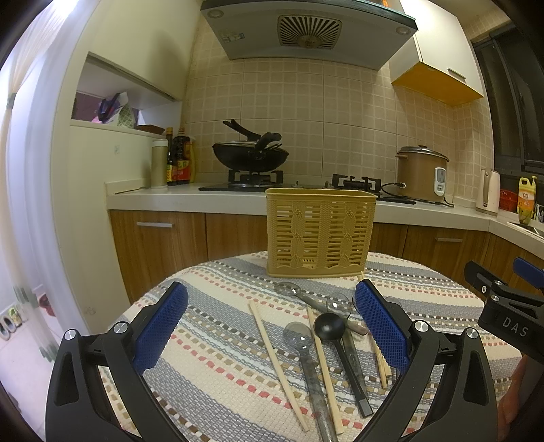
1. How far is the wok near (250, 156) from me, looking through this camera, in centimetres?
69.7
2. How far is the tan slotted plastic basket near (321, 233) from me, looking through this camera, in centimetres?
32.9
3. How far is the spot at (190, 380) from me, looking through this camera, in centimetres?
15.0
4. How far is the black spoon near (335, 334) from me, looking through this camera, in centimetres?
20.4
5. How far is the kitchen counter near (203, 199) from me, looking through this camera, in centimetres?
53.8
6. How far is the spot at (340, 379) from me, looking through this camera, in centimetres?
15.4
